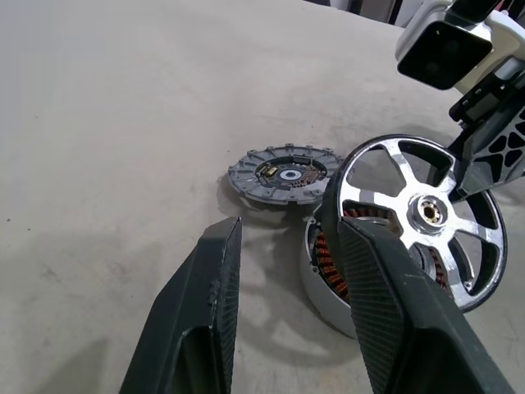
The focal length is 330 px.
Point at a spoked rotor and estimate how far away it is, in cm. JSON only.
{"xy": [427, 223], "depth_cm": 13.4}
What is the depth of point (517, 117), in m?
0.155
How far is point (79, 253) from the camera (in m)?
0.184
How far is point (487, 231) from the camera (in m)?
0.145
